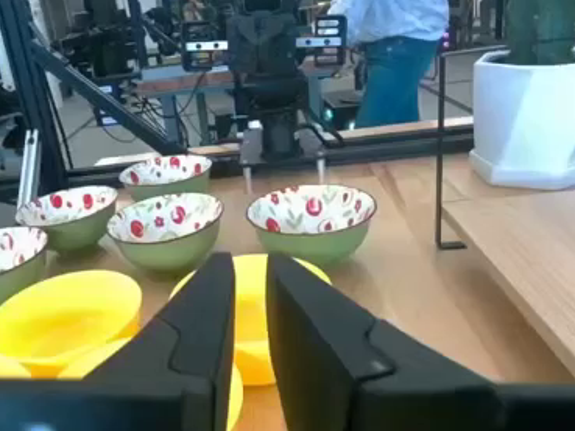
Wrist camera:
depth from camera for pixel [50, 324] About 36.9 centimeters
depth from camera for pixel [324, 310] About 7.9 centimeters
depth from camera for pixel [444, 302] About 39.9 centimeters
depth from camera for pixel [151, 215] About 48.9 centimeters
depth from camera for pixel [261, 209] About 47.9 centimeters
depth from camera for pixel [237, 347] About 33.5 centimeters
